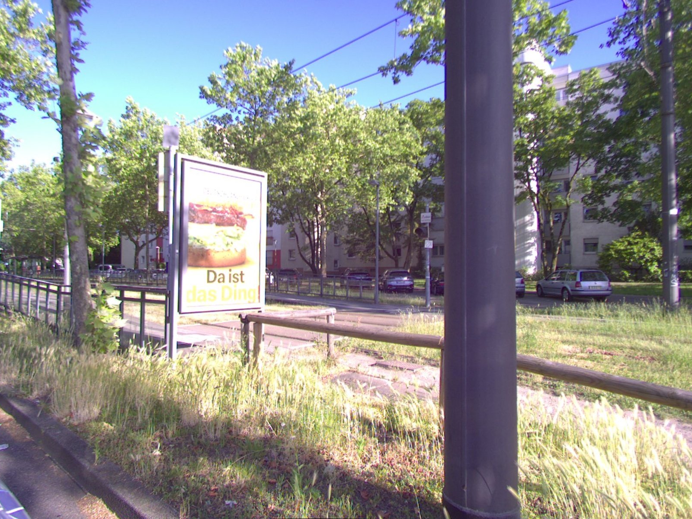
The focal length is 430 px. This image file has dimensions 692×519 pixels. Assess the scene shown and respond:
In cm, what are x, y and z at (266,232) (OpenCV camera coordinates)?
(-117, -38, 630)

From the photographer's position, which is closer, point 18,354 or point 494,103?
point 494,103

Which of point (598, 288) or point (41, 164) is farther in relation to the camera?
point (41, 164)

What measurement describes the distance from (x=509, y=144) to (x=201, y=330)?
8663 millimetres

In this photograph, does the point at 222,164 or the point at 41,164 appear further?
the point at 41,164

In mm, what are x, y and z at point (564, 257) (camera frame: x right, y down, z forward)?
(19683, -118, 40178)

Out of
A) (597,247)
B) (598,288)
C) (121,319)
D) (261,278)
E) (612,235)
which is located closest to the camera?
(121,319)

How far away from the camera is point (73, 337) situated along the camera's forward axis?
7.79 metres

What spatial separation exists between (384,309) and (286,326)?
5.30m

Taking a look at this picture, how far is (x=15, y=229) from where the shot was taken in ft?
204

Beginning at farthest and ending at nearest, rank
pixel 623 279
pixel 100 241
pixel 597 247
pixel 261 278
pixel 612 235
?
1. pixel 100 241
2. pixel 597 247
3. pixel 612 235
4. pixel 623 279
5. pixel 261 278

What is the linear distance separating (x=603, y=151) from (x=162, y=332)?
28.9 meters

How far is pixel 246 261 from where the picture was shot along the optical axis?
5932mm

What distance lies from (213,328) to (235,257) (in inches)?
174

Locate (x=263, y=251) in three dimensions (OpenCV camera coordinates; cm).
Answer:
(-119, -11, 613)

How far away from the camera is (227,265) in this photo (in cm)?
577

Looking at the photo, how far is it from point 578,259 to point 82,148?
4183 cm

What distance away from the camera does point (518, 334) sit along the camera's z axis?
29.2ft

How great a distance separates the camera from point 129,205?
113 ft

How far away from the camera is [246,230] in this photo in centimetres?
599

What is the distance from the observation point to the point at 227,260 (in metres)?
5.72

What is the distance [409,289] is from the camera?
2621cm

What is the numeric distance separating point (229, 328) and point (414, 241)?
34502 mm
